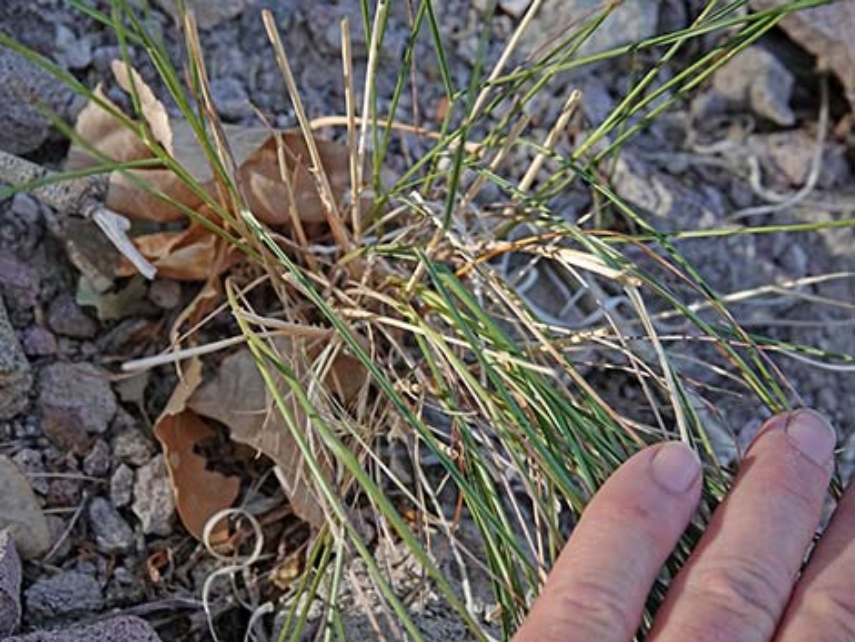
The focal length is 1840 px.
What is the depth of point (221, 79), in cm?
46.2
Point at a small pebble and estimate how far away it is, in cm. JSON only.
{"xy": [64, 595], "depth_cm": 39.0}
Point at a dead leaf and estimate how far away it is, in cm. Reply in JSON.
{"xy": [197, 162], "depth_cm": 41.7}
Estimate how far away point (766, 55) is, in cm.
51.4
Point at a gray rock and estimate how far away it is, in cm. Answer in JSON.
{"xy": [750, 88], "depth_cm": 51.4}
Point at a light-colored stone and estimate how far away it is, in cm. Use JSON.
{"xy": [153, 497], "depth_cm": 40.7}
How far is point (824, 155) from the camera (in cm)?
51.8
